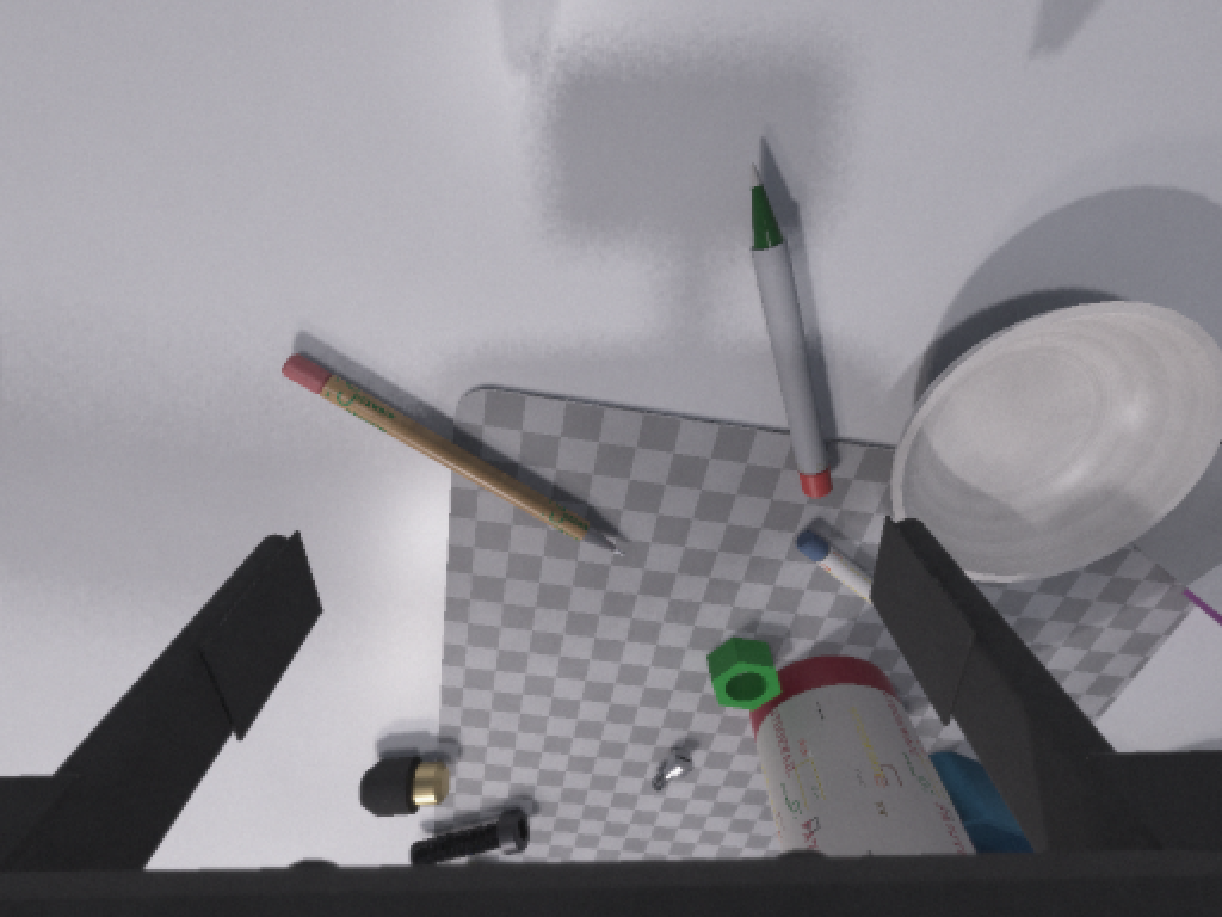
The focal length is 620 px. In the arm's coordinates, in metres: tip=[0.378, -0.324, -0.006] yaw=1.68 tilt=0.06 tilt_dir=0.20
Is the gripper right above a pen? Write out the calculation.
Pen: at (440, 450)
Spot straight below the gripper: (597, 372)
Gap right in the image ~ -0.052 m
Gap up in the image ~ -0.021 m
Image right, in the arm's axes = (cos(yaw), sin(yaw)) = (cos(1.68), sin(1.68)) = (-0.109, 0.994)
Image up, in the arm's axes = (-sin(yaw), cos(yaw)) = (-0.994, -0.109)
Move = gap right * image right + gap up * image up = -0.052 * (-0.109, 0.994) + (-0.021) * (-0.994, -0.109) = (0.027, -0.049) m
New position = tip + move = (0.378, -0.324) + (0.027, -0.049) = (0.405, -0.373) m
Length of the move = sqrt(0.027**2 + (-0.049)**2) = 0.056 m
Lined up (within 0.02 m)? 0.056 >= 0.02, so no
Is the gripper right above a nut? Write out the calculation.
Nut: at (743, 686)
Spot straight below the gripper: (597, 372)
Gap right in the image ~ 0.054 m
Gap up in the image ~ -0.138 m
Image right, in the arm's axes = (cos(yaw), sin(yaw)) = (cos(1.68), sin(1.68)) = (-0.109, 0.994)
Image up, in the arm's axes = (-sin(yaw), cos(yaw)) = (-0.994, -0.109)
Move = gap right * image right + gap up * image up = 0.054 * (-0.109, 0.994) + (-0.138) * (-0.994, -0.109) = (0.131, 0.069) m
New position = tip + move = (0.378, -0.324) + (0.131, 0.069) = (0.509, -0.255) m
Length of the move = sqrt(0.131**2 + 0.069**2) = 0.148 m
Lined up (within 0.02 m)? 0.148 >= 0.02, so no
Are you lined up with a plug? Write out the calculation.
Plug: at (404, 786)
Spot straight below the gripper: (597, 372)
Gap right in the image ~ -0.092 m
Gap up in the image ~ -0.181 m
Image right, in the arm's axes = (cos(yaw), sin(yaw)) = (cos(1.68), sin(1.68)) = (-0.109, 0.994)
Image up, in the arm's axes = (-sin(yaw), cos(yaw)) = (-0.994, -0.109)
Move = gap right * image right + gap up * image up = -0.092 * (-0.109, 0.994) + (-0.181) * (-0.994, -0.109) = (0.190, -0.072) m
New position = tip + move = (0.378, -0.324) + (0.190, -0.072) = (0.568, -0.396) m
Length of the move = sqrt(0.190**2 + (-0.072)**2) = 0.203 m
Lined up (within 0.02 m)? 0.203 >= 0.02, so no
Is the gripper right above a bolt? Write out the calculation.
Bolt: at (676, 767)
Spot straight below the gripper: (597, 372)
Gap right in the image ~ 0.027 m
Gap up in the image ~ -0.186 m
Image right, in the arm's axes = (cos(yaw), sin(yaw)) = (cos(1.68), sin(1.68)) = (-0.109, 0.994)
Image up, in the arm's axes = (-sin(yaw), cos(yaw)) = (-0.994, -0.109)
Move = gap right * image right + gap up * image up = 0.027 * (-0.109, 0.994) + (-0.186) * (-0.994, -0.109) = (0.182, 0.047) m
New position = tip + move = (0.378, -0.324) + (0.182, 0.047) = (0.560, -0.277) m
Length of the move = sqrt(0.182**2 + 0.047**2) = 0.188 m
Lined up (within 0.02 m)? 0.188 >= 0.02, so no
